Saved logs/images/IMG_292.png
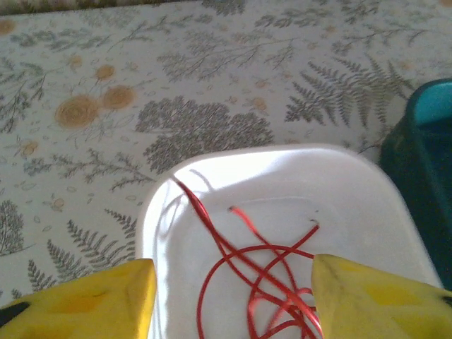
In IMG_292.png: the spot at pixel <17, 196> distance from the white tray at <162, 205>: 0.15 meters.
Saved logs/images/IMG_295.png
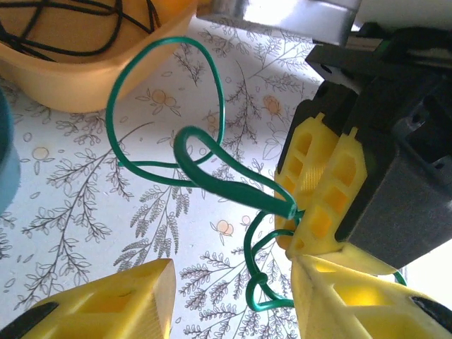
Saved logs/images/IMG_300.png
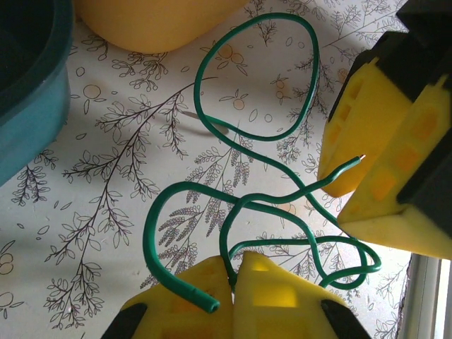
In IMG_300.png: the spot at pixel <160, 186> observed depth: 0.15 meters.
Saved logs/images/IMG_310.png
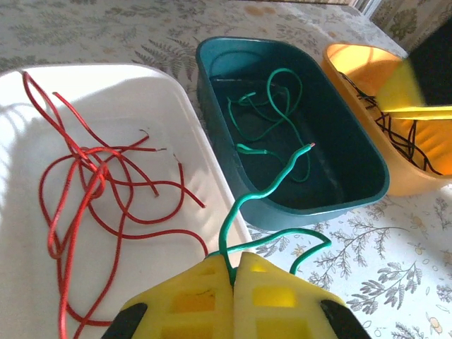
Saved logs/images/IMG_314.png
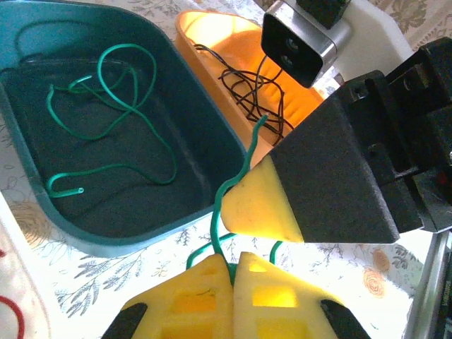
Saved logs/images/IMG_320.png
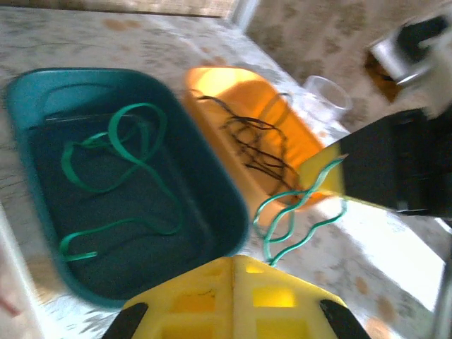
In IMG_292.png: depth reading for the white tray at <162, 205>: 0.17 meters.
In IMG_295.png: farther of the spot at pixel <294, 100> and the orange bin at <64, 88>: The spot at pixel <294, 100>.
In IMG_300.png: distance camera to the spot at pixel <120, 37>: 0.15 meters.
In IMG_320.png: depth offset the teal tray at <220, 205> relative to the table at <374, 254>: -0.11 meters.
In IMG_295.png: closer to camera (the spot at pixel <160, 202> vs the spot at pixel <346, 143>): The spot at pixel <346, 143>.
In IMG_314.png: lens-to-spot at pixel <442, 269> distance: 0.39 meters.
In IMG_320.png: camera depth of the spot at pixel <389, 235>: 0.44 meters.
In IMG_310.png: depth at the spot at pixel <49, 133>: 0.27 meters.
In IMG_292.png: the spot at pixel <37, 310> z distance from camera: 0.06 meters.
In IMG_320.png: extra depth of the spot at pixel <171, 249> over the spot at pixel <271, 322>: 0.22 meters.
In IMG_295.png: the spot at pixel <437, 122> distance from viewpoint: 0.09 meters.
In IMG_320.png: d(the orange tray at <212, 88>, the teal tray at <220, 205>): 0.21 meters.
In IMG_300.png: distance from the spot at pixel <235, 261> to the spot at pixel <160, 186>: 0.08 meters.
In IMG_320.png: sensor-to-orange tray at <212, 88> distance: 0.43 meters.
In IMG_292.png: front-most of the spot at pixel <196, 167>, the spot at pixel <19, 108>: The spot at pixel <196, 167>.
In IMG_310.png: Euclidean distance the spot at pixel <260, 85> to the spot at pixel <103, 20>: 0.25 meters.
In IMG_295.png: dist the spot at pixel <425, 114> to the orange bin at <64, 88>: 0.17 meters.
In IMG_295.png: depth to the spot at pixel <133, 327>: 0.06 meters.
